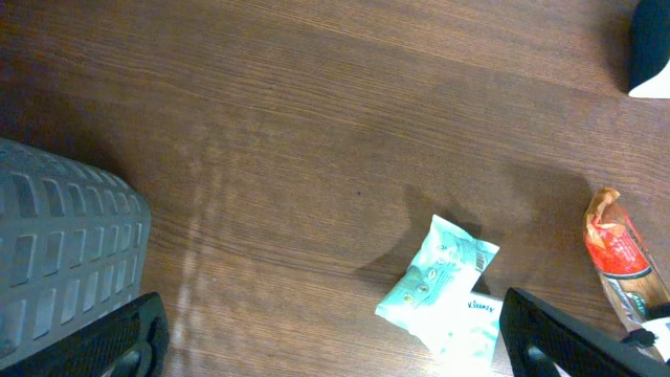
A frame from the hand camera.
Question: How far ahead of the fingertips, in the direction they point, is the teal packet at <424, 302>? No need to be exact.
Answer: Approx. 18 cm.

Question: I need to know whether the grey slotted basket at <75, 218> is less than 14 cm from the hand's fingertips.
Answer: No.

Question: How far do the fingertips need to slide left or right to match up with the teal packet at <424, 302>? No need to be exact.
Answer: 9 cm right.

